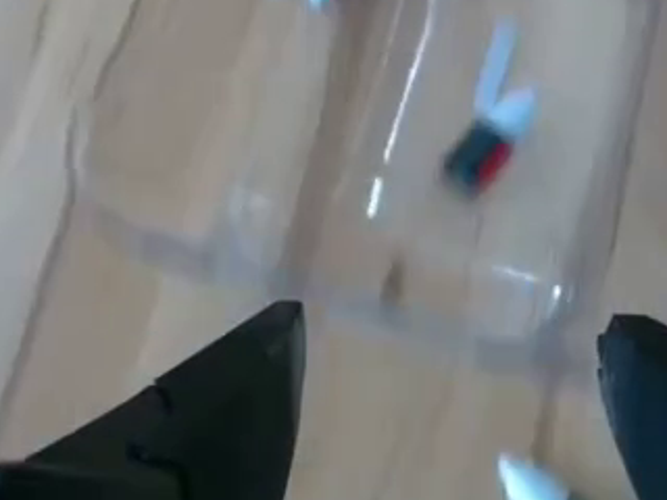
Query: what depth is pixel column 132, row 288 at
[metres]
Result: About 0.287 metres
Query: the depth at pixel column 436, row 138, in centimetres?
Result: About 28.0 centimetres
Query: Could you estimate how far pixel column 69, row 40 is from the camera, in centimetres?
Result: About 31.1 centimetres
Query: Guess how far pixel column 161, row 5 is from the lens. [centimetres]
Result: About 30.8 centimetres
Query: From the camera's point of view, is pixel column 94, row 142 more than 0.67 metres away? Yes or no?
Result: No
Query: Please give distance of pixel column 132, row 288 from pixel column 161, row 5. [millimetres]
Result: About 128 millimetres
